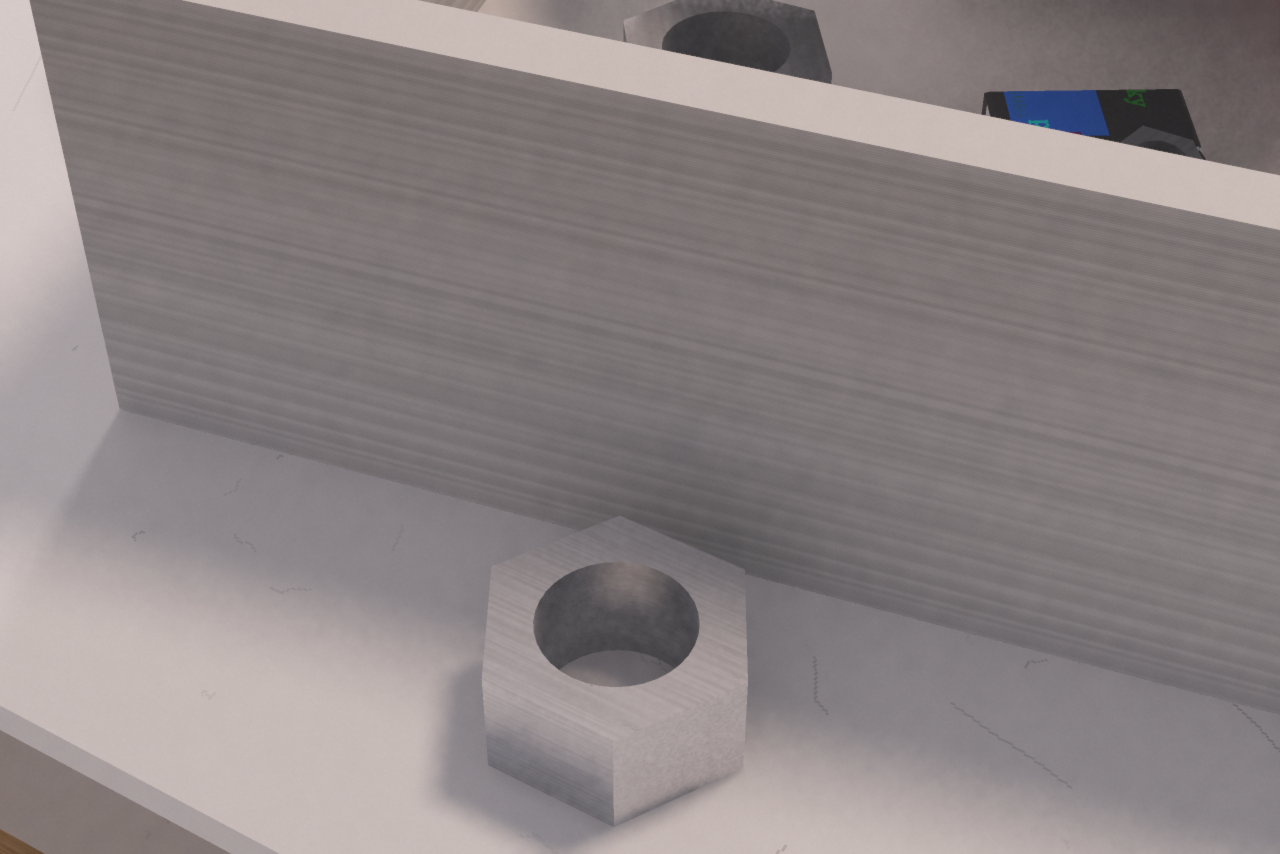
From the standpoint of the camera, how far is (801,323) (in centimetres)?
26.6

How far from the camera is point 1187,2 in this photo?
39.8 cm

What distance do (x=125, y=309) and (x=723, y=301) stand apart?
92 mm

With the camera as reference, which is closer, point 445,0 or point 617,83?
point 617,83

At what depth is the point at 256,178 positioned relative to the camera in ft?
0.924

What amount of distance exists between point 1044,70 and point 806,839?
0.554ft

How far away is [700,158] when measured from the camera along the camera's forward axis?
10.02 inches

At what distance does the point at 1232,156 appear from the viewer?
1.194ft

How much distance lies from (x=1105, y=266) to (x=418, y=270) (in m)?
0.089

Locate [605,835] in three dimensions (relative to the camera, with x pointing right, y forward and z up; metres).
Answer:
(-0.004, 0.267, -0.050)

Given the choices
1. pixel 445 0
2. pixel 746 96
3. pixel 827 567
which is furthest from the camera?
pixel 445 0

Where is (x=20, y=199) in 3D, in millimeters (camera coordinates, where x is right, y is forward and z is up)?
(-102, 360, 37)

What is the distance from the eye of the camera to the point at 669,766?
266mm

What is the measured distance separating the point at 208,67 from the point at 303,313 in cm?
3.9

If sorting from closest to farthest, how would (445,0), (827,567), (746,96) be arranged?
(746,96), (827,567), (445,0)

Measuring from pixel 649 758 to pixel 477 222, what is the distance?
70 mm

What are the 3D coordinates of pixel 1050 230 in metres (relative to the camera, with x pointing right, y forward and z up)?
(0.046, 0.244, 0.022)

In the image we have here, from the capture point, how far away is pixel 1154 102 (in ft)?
1.102

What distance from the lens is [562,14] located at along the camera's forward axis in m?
0.395

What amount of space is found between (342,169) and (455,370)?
0.107 ft

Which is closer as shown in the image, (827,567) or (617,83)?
(617,83)

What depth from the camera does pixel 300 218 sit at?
0.931 ft
